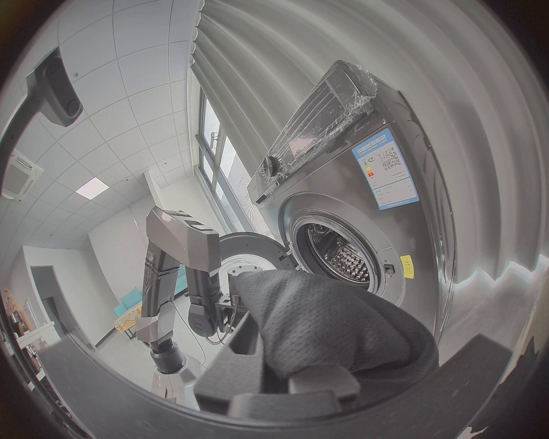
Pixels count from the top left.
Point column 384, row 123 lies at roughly 147 millimetres from the camera.
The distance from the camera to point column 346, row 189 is 253 millimetres.
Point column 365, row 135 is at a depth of 177 millimetres.
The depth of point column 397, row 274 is 235 millimetres.
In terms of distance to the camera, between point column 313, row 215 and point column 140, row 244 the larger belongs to point column 140, row 244.
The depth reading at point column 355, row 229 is 289 millimetres.
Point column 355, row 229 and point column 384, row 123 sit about 207 millimetres from each other.
